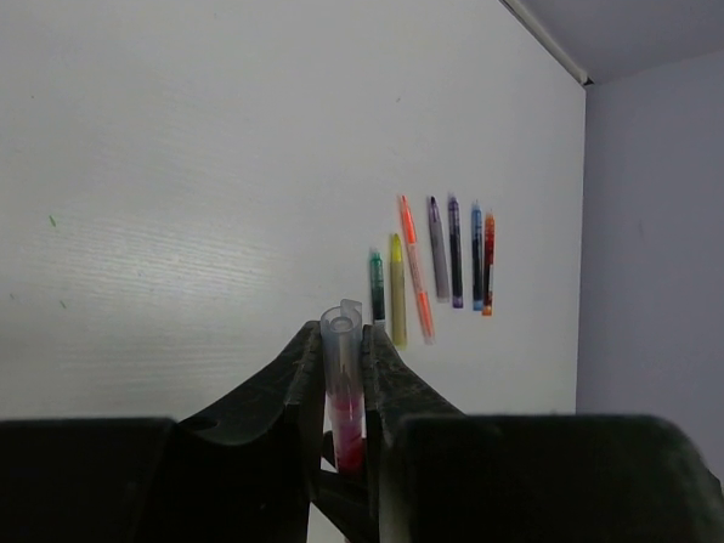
Work out how far point 604,254 is from the camera's viewpoint. Answer: 29.9 inches.
Q: distance between point 546,202 and point 567,32? Answer: 10.0 inches.
Is the distance from the camera to point 73,373 greater than the distance to point 546,202? True or false? Answer: False.
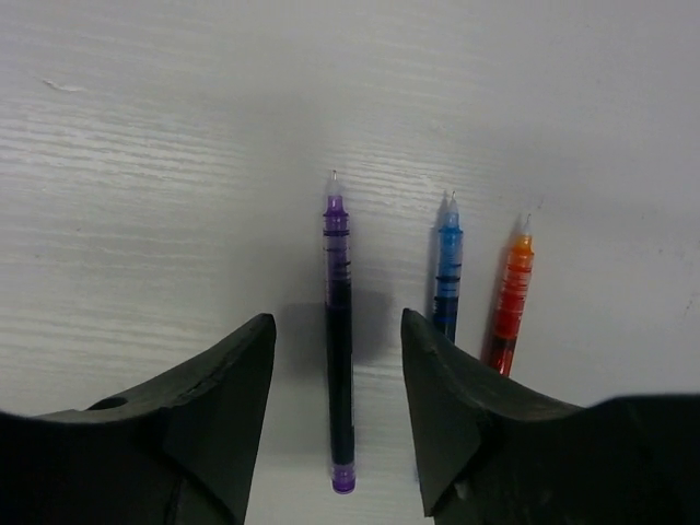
Work out how far the orange pen @ 511,295 is from the camera's viewpoint. Answer: 6.4 inches.
Q: distance between point 51,387 and the orange pen @ 511,295? Answer: 6.6 inches.
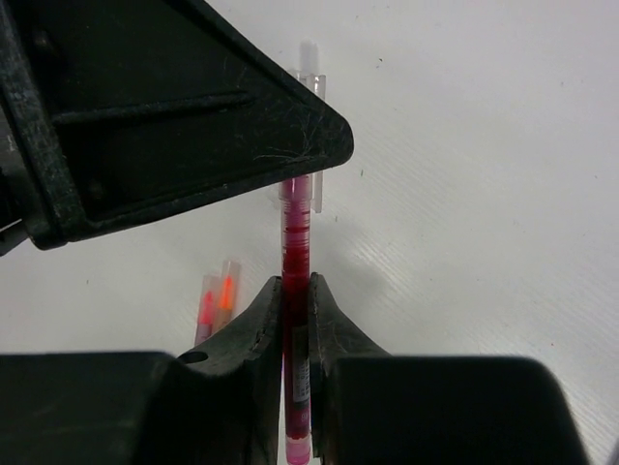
Work out how far the red pen @ 296,242 is from the camera's viewpoint. Answer: 4.9 inches.
Q: distance between the red pen @ 296,242 and point 93,297? Answer: 11.1 inches.
